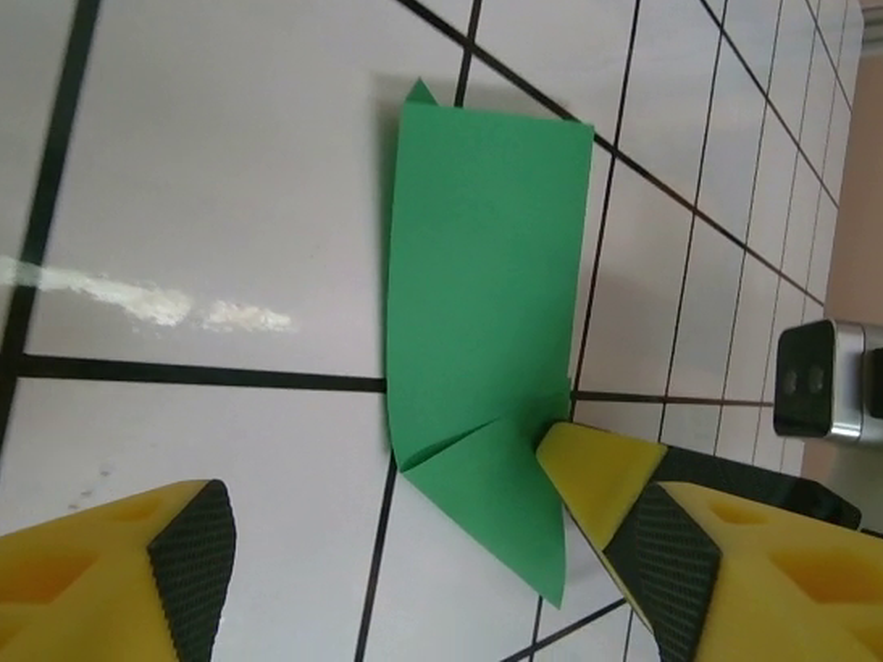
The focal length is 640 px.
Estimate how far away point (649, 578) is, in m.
0.091
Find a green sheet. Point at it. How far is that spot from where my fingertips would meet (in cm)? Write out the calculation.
Where the fingertips would meet: pixel (436, 510), depth: about 9.4 cm
Green sheet: pixel (488, 184), depth: about 19.1 cm
Forward = object depth - fingertip depth = 19.1 - 9.4 = 9.7 cm
Right of the fingertips: about 1.7 cm
Down from the fingertips: about -6.2 cm
Distance = sqrt(forward^2 + right^2 + down^2) = sqrt(9.7^2 + 1.7^2 + (-6.2)^2) = 11.6 cm
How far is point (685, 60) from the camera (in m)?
0.308
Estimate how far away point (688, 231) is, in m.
0.331
